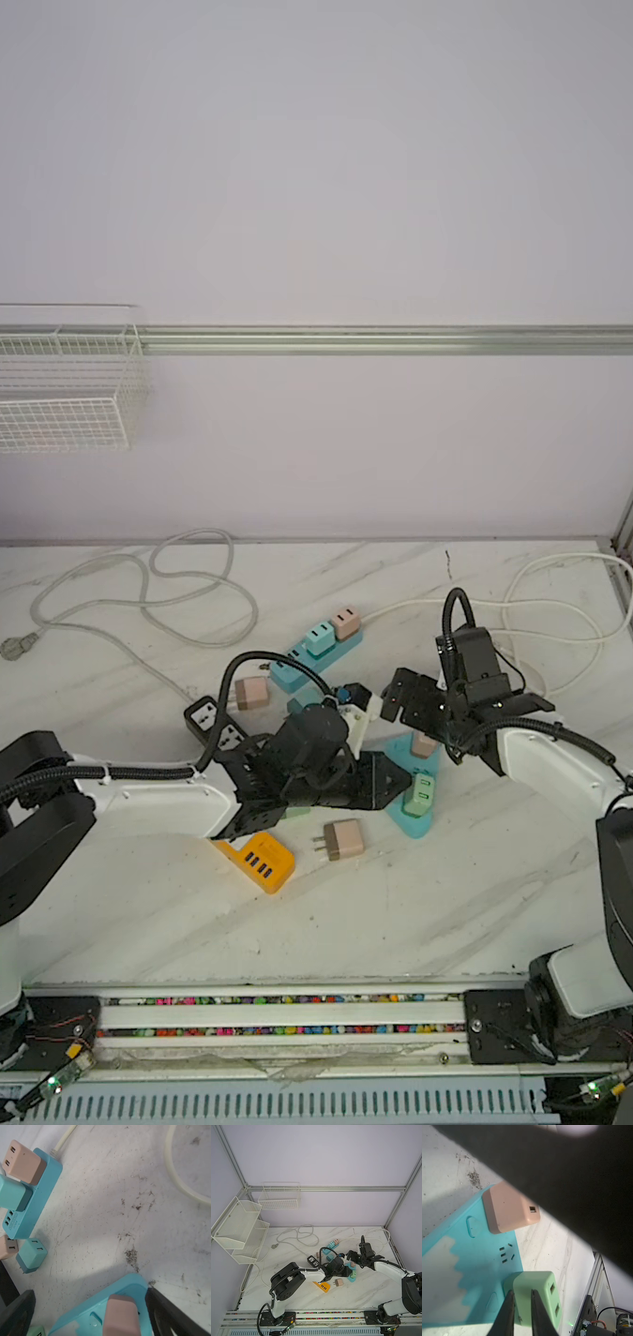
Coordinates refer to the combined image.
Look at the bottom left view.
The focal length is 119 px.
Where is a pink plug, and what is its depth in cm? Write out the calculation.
Position in the image: (121, 1313)
Opposite edges: (105, 1314), (138, 1314)
Span in pixels = 138 - 105 = 33 px
Real span ~ 2.7 cm
Distance from the camera = focal length * real span / span in pixels = 119 * 2.7 / 33 = 9.7 cm
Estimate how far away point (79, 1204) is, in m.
0.20
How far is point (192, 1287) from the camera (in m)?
0.12
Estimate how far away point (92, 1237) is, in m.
0.18
